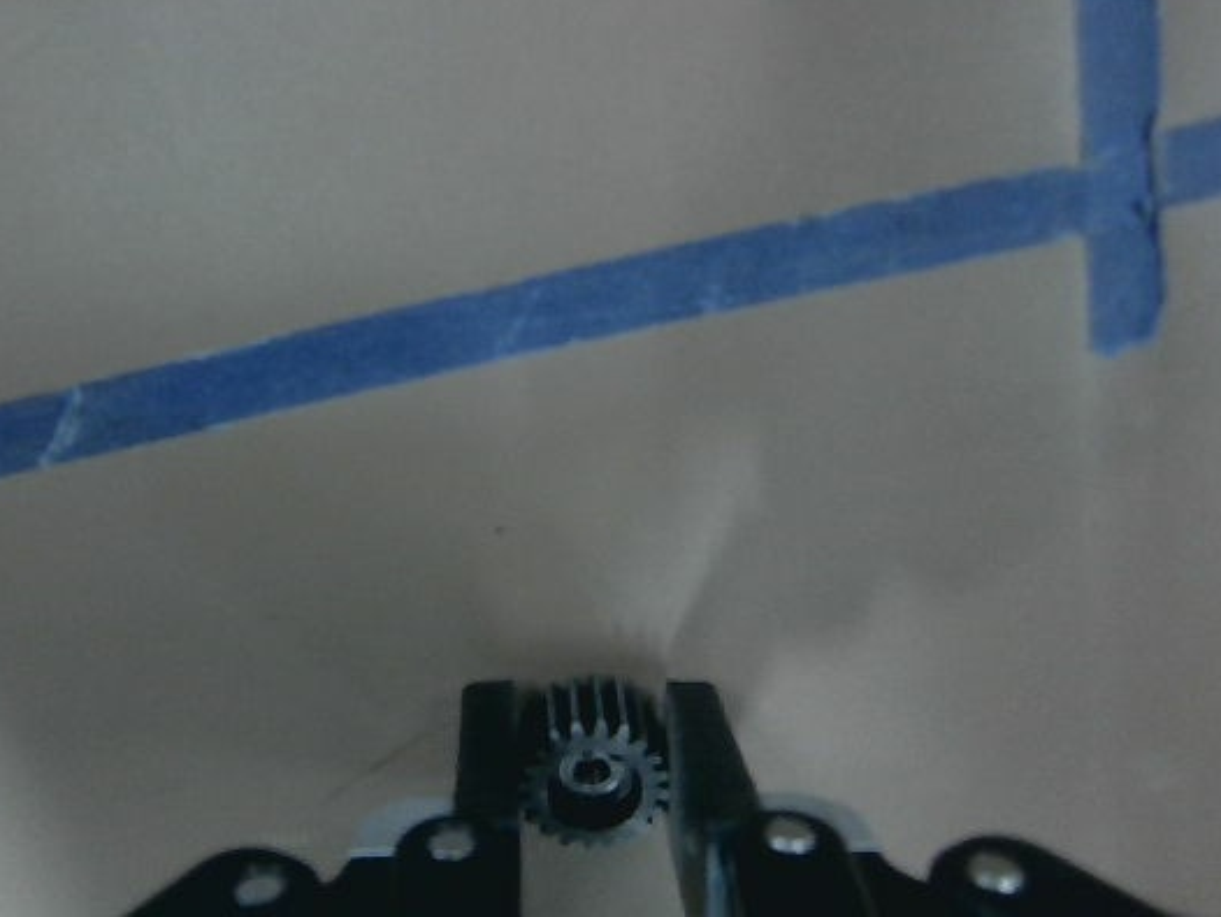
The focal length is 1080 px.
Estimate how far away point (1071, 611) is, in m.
0.15
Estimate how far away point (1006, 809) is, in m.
0.17
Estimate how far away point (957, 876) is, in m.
0.10
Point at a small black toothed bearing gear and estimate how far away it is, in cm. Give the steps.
Location: (583, 776)
Opposite edges: (530, 761), (665, 761)
Size in pixels = 665 − 530 = 135 px
Physical size ≈ 1.7 cm
Distance = focal length × physical size / size in pixels = 1080 × 1.7 / 135 = 13.6 cm
